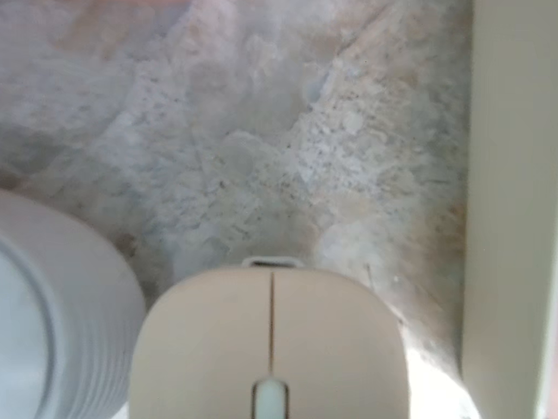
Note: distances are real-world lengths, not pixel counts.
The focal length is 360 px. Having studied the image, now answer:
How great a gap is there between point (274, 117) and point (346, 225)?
33mm

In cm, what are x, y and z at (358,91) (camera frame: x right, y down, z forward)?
(1.9, -2.7, 9.5)

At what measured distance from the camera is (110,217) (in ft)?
0.321

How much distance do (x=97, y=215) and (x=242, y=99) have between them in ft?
0.159

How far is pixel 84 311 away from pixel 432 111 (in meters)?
0.093

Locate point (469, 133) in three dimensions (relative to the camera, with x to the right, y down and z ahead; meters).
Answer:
(0.047, -0.017, 0.096)

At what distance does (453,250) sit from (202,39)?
0.082m

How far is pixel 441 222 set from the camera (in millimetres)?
100

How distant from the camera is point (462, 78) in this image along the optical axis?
0.308 feet

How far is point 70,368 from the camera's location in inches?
2.99

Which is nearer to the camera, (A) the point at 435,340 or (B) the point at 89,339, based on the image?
(B) the point at 89,339

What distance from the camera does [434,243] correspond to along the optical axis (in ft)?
0.330

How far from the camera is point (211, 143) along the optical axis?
0.096 m

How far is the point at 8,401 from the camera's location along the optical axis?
0.248 ft

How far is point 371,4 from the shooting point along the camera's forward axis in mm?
92

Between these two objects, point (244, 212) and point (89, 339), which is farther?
point (244, 212)

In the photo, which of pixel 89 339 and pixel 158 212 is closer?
pixel 89 339

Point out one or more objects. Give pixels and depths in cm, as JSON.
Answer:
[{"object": "peach-pink mouse", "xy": [266, 417], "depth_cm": 6.3}]
